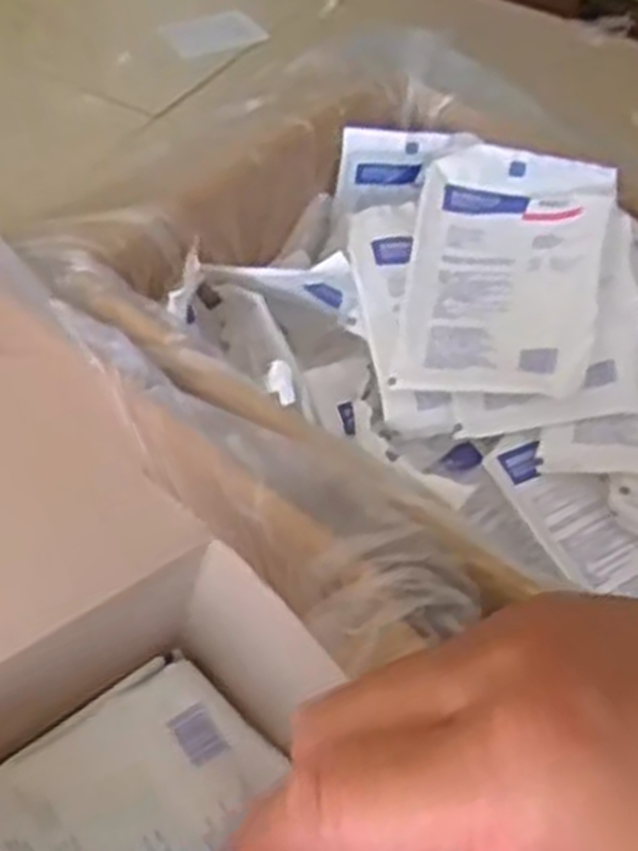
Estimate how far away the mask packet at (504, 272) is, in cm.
73.1
